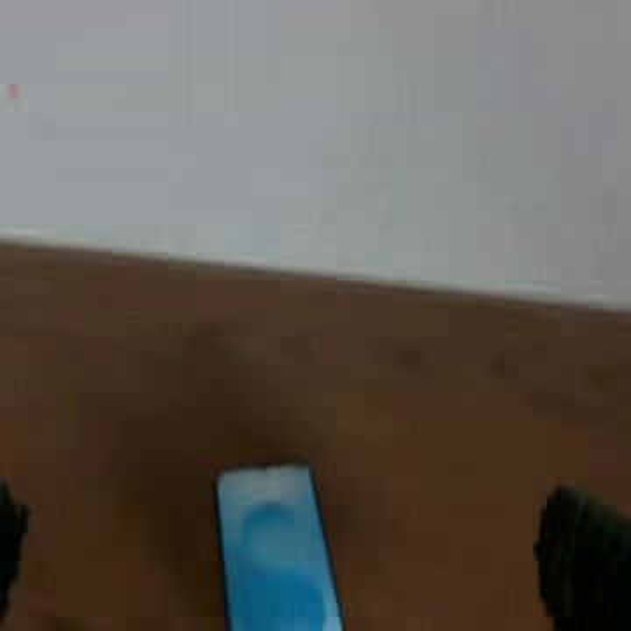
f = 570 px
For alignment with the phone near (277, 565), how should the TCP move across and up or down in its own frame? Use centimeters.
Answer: Left: 0.4 cm, down: 25.5 cm.
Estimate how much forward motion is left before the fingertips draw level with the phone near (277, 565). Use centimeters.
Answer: ~20.6 cm.
